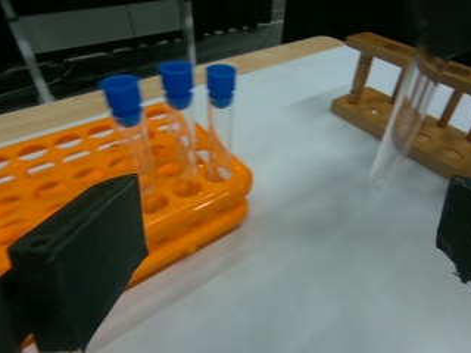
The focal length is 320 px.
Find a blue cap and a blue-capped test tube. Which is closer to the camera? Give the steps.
Blue cap: pixel (121, 86), depth ≈ 13.7 cm
Blue-capped test tube: pixel (220, 71), depth ≈ 16.6 cm
Depths: 13.7 < 16.6
Answer: blue cap
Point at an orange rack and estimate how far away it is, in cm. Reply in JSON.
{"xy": [13, 183], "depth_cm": 19.3}
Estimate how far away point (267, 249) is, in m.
0.224
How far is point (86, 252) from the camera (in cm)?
6.3
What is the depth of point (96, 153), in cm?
21.7
